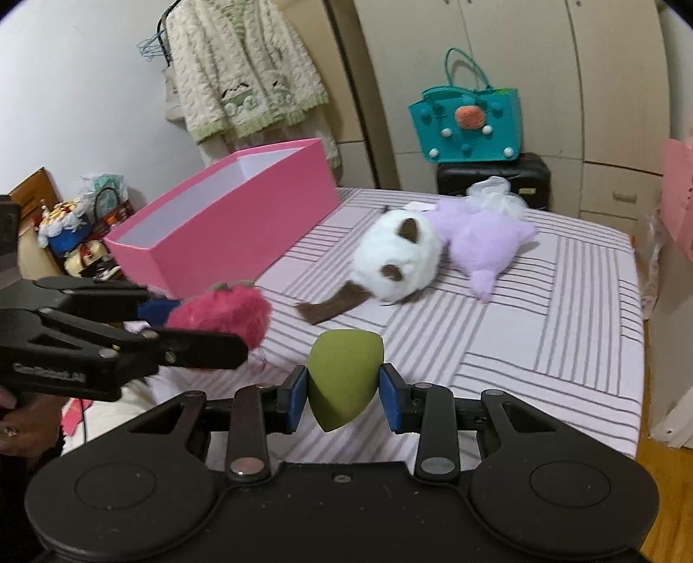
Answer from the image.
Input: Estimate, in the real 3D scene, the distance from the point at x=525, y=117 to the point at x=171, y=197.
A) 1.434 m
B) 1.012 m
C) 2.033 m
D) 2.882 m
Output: B
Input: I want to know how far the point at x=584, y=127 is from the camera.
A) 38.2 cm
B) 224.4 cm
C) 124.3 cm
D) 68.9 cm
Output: D
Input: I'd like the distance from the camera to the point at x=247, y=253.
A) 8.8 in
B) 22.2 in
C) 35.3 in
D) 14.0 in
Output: D
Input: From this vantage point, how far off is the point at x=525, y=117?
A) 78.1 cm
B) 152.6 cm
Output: A
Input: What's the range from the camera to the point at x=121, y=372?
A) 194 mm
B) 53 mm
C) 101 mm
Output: C
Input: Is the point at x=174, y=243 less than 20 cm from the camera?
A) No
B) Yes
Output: A
